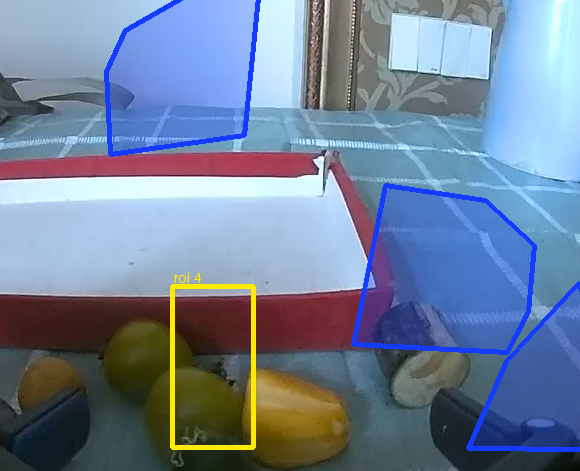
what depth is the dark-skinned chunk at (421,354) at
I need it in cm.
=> 19.4
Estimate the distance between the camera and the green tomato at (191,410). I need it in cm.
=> 16.3
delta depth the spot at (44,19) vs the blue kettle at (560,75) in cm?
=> 25.5
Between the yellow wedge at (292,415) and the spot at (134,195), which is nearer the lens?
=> yellow wedge at (292,415)
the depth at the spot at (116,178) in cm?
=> 37.3
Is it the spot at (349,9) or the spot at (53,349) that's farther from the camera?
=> spot at (349,9)
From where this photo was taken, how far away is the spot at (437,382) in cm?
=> 20.0
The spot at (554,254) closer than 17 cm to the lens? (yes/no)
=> no
